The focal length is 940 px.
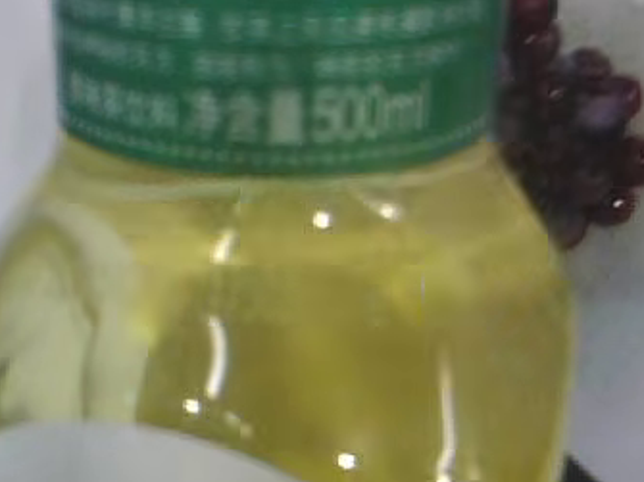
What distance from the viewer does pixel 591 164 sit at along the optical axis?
34.9cm

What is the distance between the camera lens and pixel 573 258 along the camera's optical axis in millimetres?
371

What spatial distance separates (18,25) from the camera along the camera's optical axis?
1.301ft

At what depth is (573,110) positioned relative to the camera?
1.157ft

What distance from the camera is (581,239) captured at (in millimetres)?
364

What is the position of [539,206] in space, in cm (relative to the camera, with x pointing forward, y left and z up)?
(35.7, -8.0, 1.3)

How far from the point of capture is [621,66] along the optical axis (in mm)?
383

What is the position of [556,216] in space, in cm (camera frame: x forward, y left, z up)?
(35.3, -8.5, 0.9)

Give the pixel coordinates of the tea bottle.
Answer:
(268, 348)

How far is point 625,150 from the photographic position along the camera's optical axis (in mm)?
349

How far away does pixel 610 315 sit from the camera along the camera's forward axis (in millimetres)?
376
